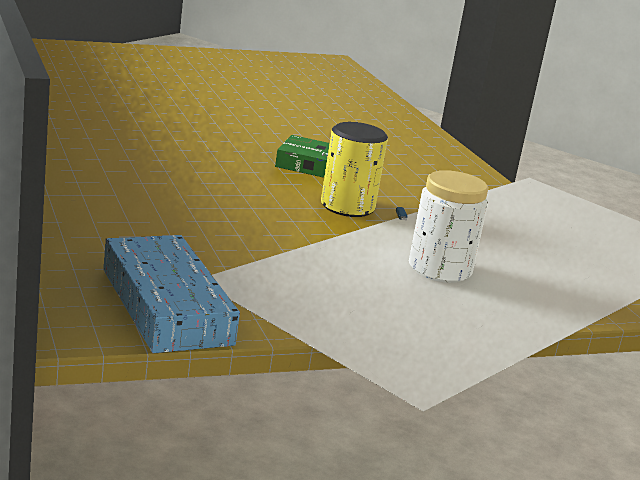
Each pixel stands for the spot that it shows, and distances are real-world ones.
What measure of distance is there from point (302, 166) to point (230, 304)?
52.2cm

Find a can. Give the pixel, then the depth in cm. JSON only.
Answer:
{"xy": [354, 169], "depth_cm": 144.0}

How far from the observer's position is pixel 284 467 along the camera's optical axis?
7.270 feet

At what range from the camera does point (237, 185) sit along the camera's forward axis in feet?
4.974

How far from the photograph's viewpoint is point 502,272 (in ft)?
4.508

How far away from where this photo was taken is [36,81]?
35.91 inches

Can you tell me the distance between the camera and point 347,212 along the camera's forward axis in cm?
146.4

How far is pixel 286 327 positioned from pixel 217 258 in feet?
0.561

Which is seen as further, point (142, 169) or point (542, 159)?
point (542, 159)

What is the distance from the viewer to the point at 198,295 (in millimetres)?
1113

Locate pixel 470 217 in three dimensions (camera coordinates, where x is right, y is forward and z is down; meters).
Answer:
(0.174, 1.286, -0.026)

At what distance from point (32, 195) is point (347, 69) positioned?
1295 mm

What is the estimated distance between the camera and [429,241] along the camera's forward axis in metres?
1.304

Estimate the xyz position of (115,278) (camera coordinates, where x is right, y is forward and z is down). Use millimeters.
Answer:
(-216, 1178, 41)

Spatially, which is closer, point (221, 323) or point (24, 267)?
point (24, 267)

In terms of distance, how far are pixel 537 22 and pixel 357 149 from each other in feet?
4.821

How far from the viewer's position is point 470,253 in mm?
1311

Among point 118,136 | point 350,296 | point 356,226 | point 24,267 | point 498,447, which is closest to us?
point 24,267

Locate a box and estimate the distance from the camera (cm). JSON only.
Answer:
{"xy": [170, 293], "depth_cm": 110.8}
